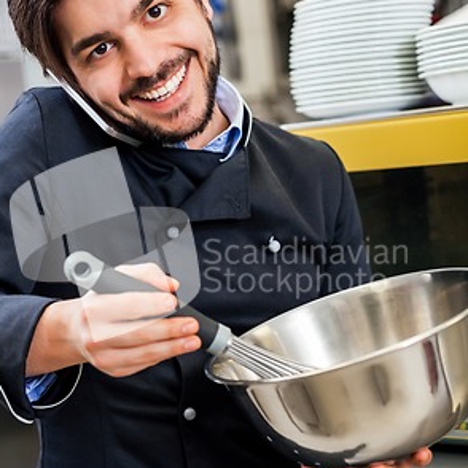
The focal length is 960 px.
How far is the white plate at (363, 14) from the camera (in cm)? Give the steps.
Edge pixels: (292, 16), (433, 8)
True size ≈ 17.4 cm
Size in pixels = sqrt((433 - 292)^2 + (16 - 8)^2) = 141 px
Depth = focal length * true size / size in pixels = 960 * 17.4 / 141 = 118.5 cm
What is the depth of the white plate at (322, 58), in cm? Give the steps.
Edge pixels: (288, 58), (415, 54)
True size ≈ 15.7 cm
Size in pixels = sqrt((415 - 288)^2 + (58 - 54)^2) = 127 px
Depth = focal length * true size / size in pixels = 960 * 15.7 / 127 = 118.7 cm
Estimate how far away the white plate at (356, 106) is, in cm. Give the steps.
Edge pixels: (296, 111), (433, 100)
True size ≈ 17.4 cm
Size in pixels = sqrt((433 - 296)^2 + (111 - 100)^2) = 137 px
Depth = focal length * true size / size in pixels = 960 * 17.4 / 137 = 121.9 cm
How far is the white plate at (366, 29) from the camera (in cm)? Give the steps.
Edge pixels: (289, 30), (429, 27)
True size ≈ 17.2 cm
Size in pixels = sqrt((429 - 289)^2 + (30 - 27)^2) = 140 px
Depth = focal length * true size / size in pixels = 960 * 17.2 / 140 = 117.9 cm
